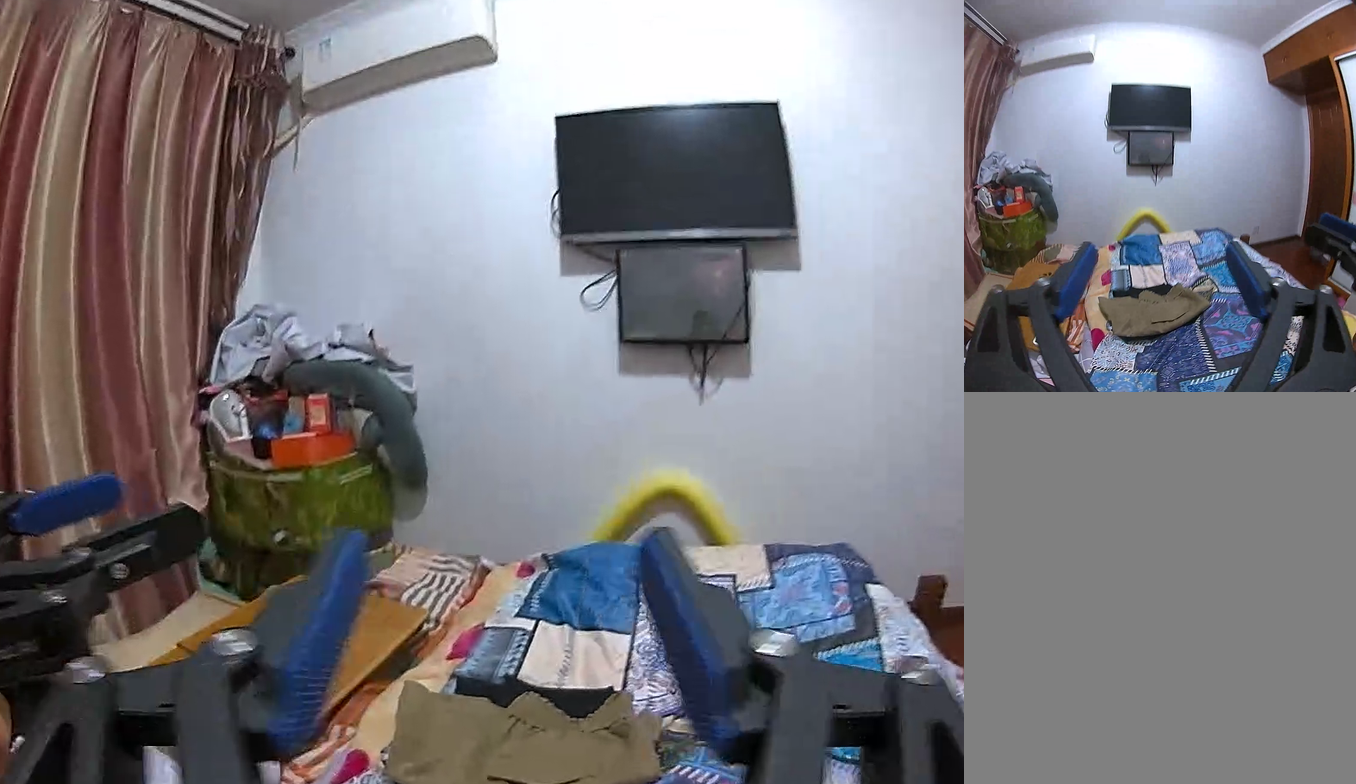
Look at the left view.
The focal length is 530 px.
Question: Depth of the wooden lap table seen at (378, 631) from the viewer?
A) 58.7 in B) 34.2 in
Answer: B

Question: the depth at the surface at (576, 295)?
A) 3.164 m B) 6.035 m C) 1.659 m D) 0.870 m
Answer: C

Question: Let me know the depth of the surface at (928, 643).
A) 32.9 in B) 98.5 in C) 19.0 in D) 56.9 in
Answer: C

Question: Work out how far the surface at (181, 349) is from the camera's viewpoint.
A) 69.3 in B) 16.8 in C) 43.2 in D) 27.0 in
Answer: A

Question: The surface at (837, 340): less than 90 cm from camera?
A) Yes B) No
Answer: B

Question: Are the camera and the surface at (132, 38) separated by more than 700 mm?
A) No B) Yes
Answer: B

